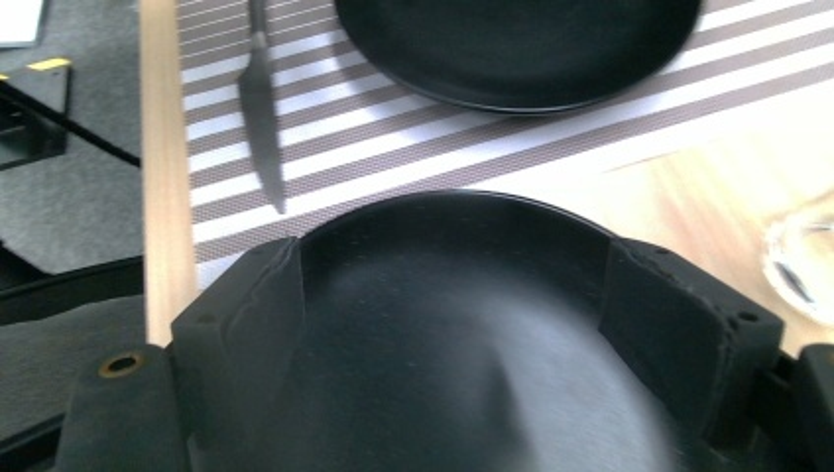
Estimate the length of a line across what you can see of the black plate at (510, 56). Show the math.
True size ≈ 15.6 cm
Edges: (366, 57), (673, 57)
Size in the image = 673 − 366 = 307 px
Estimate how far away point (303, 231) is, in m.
0.217
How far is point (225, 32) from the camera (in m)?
0.279
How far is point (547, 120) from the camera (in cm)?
23.6
